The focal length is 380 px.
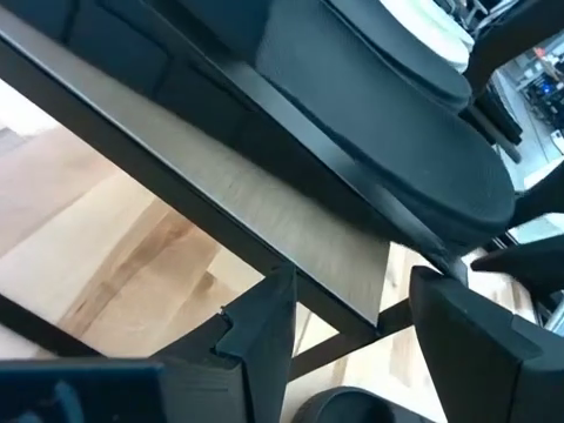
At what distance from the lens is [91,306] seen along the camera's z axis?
205mm

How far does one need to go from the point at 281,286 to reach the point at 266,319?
0.018m

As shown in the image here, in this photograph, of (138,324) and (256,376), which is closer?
(256,376)

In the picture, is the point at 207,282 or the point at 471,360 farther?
the point at 207,282

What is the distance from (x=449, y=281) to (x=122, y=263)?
191mm

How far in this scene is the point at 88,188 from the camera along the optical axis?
24.0cm

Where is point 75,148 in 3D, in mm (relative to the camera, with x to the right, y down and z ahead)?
(-128, -39, 251)

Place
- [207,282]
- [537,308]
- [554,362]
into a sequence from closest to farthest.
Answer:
[554,362] → [207,282] → [537,308]

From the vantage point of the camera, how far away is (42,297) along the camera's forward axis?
195mm

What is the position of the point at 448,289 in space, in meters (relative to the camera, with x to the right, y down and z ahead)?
(0.038, 0.018, 0.083)

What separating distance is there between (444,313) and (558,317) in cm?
52.1

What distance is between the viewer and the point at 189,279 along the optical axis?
247 mm

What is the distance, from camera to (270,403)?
75 millimetres

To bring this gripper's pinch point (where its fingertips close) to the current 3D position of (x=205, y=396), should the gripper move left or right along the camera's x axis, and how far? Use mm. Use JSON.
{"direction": "left", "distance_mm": 30}

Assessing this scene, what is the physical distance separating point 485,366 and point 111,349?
189mm

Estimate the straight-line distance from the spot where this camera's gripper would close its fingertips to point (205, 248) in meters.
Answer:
0.173

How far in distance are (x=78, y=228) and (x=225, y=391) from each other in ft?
0.666

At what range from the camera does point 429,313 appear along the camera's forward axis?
3.43 inches

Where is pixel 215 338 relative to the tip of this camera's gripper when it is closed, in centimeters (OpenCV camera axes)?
(-3.2, 0.2, -4.2)

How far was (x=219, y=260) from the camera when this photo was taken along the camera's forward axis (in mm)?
266

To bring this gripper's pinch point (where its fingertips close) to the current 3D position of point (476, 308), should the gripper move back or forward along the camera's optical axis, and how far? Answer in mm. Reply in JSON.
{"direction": "back", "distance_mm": 35}

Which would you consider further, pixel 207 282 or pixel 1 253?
pixel 207 282

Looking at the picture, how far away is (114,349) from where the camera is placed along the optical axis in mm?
201

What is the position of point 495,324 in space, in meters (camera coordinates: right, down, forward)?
(0.039, 0.021, 0.066)

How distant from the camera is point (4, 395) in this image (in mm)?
38

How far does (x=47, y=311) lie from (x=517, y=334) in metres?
0.203

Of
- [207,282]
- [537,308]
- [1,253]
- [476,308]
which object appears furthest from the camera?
[537,308]
